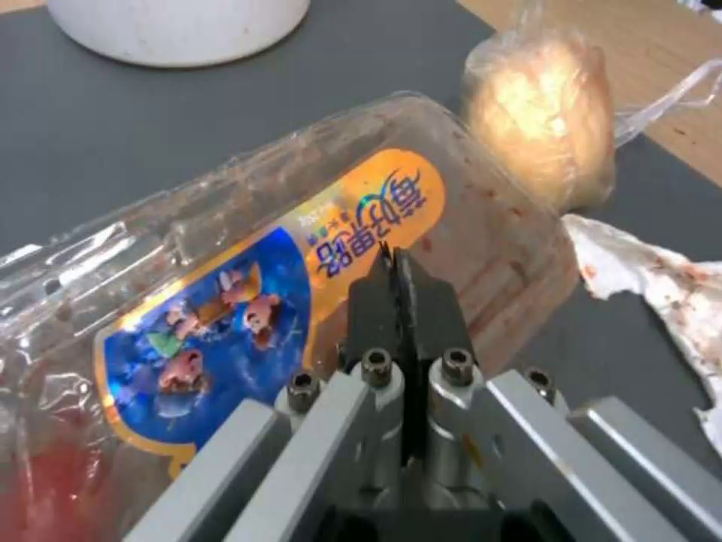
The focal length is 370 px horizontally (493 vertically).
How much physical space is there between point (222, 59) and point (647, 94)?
313 millimetres

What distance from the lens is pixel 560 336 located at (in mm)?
161

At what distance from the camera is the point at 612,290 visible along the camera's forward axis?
0.17 metres

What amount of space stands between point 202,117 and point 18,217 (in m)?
0.10

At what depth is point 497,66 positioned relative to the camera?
190 millimetres

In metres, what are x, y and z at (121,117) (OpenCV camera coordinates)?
(-0.144, -0.067, 0.216)

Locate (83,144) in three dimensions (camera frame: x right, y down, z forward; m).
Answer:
(-0.156, -0.051, 0.203)

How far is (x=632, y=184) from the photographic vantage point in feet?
0.72

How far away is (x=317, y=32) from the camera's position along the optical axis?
279 millimetres

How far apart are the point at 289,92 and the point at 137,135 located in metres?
0.09

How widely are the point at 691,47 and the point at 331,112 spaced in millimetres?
332

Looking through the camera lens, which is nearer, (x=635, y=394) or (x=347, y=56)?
(x=635, y=394)

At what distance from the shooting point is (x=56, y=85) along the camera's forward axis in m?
0.23

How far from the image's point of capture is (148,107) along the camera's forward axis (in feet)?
0.73

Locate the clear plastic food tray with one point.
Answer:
(286, 249)

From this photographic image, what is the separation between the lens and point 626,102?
0.876ft

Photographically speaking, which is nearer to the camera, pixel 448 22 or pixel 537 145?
pixel 537 145

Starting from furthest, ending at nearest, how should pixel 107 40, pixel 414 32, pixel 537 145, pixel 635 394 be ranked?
pixel 414 32, pixel 107 40, pixel 537 145, pixel 635 394
